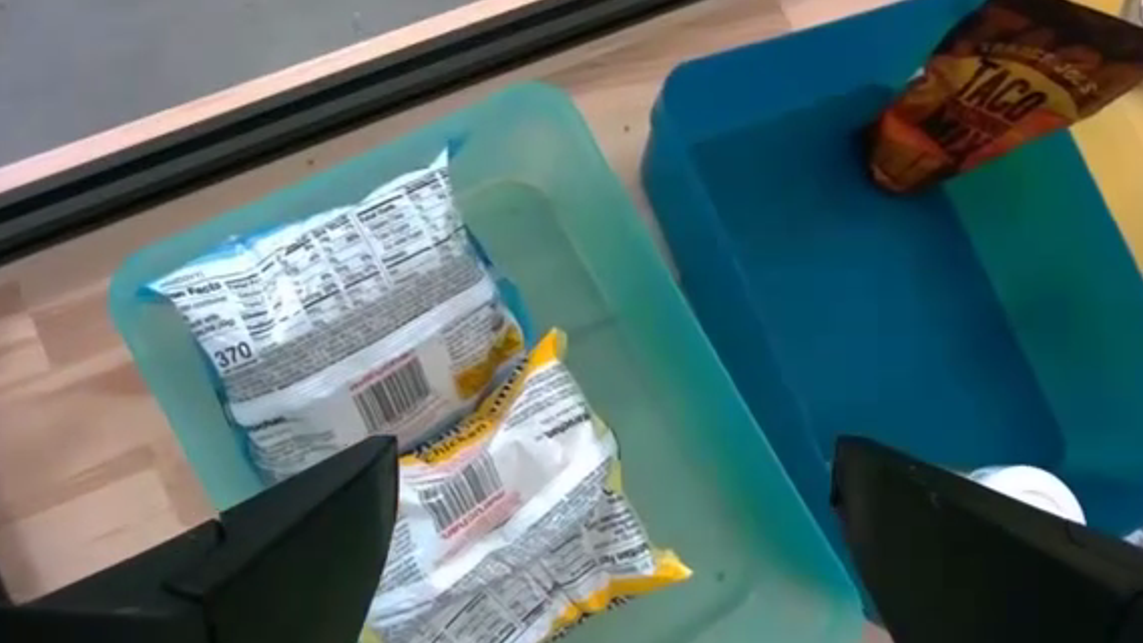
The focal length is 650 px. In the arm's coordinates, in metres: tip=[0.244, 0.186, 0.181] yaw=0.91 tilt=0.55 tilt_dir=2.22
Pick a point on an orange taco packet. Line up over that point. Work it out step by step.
Orange taco packet: at (989, 81)
Spot straight below the gripper: (535, 464)
Error right in the picture: about 0.197 m
Error up in the picture: about 0.164 m
Picture right, in the arm's axes = (cos(yaw), sin(yaw)) = (cos(0.91), sin(0.91)) = (0.614, 0.790)
Picture up, in the arm's axes = (-sin(yaw), cos(yaw)) = (-0.790, 0.614)
Move = error right * picture right + error up * picture up = 0.197 * (0.614, 0.790) + 0.164 * (-0.790, 0.614) = (-0.009, 0.256) m
New position = tip + move = (0.244, 0.186) + (-0.009, 0.256) = (0.235, 0.442) m
Distance to move = sqrt((-0.009)^2 + 0.256^2) = 0.256 m
Lined up already (within 0.02 m)? 0.256 >= 0.02, so no
